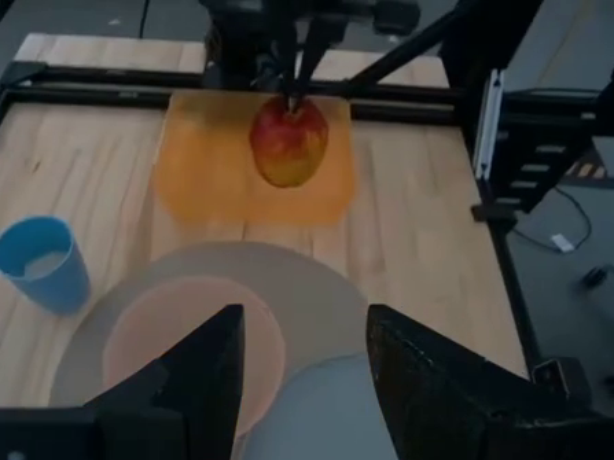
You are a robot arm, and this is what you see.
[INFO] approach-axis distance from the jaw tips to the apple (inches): 14.4
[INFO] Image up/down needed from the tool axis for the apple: up
